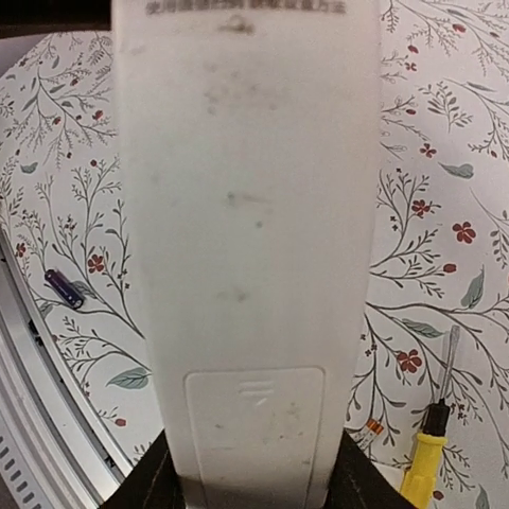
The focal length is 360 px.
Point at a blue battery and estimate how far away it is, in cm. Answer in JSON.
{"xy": [63, 287], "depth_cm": 25.5}
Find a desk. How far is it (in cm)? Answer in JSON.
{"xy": [499, 159], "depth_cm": 22.8}
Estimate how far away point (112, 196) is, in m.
0.28
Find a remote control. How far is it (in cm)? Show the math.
Location: (245, 212)
Opposite edges: (135, 254), (370, 254)
Apparent size = 370 - 135 = 235 px
True size: about 3.6 cm
Distance from the camera = focal length * true size / apparent size = 360 * 3.6 / 235 = 5.5 cm
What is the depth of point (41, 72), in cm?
37.6
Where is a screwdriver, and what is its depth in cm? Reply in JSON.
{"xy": [427, 445], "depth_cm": 16.9}
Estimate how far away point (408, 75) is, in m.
0.27
